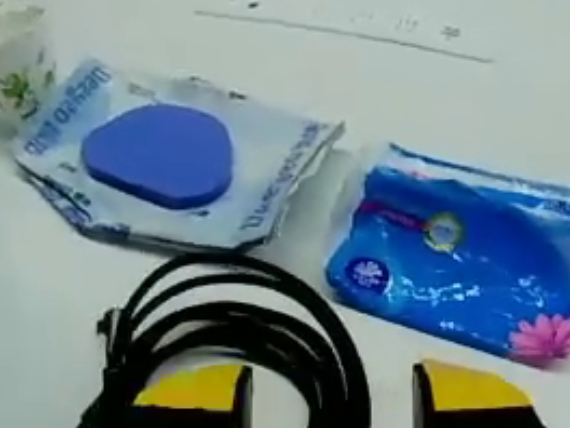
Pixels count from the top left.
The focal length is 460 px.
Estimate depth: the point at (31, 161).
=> Approximately 11 in.
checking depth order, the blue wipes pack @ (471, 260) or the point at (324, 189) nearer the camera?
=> The blue wipes pack @ (471, 260).
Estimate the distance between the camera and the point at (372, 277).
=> Approximately 8 in.
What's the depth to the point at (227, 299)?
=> Approximately 9 in.
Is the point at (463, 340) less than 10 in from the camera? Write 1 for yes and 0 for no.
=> 1
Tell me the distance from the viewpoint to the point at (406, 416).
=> Approximately 7 in.
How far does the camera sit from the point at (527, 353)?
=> Approximately 7 in.
